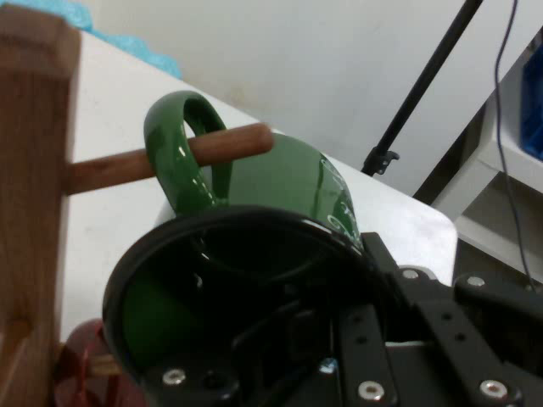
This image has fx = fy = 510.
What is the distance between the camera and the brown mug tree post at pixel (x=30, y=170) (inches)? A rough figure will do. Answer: 6
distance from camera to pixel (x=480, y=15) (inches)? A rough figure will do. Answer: 34
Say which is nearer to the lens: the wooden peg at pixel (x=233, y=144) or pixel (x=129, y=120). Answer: wooden peg at pixel (x=233, y=144)
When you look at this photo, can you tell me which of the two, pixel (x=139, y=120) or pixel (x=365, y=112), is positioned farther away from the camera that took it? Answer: pixel (x=365, y=112)
